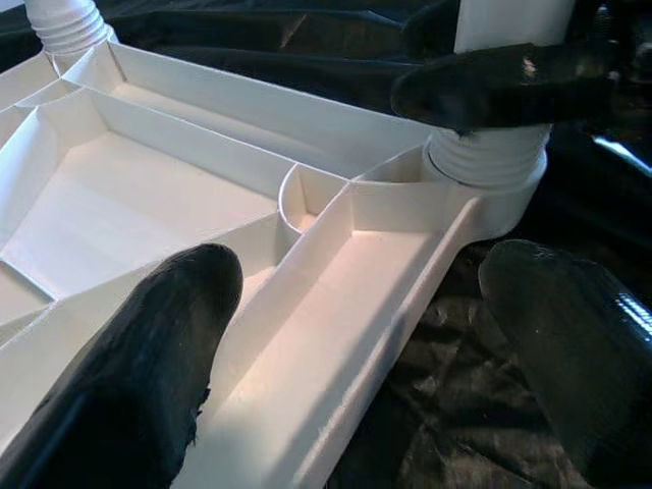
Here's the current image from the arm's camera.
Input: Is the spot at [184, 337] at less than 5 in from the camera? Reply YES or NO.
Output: YES
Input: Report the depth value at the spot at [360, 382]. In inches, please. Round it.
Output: Roughly 4 in from the viewpoint.
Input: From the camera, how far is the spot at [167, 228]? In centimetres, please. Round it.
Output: 19 cm or so.
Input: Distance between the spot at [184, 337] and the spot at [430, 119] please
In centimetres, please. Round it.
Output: It's about 10 cm.
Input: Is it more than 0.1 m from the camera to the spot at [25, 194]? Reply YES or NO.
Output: YES
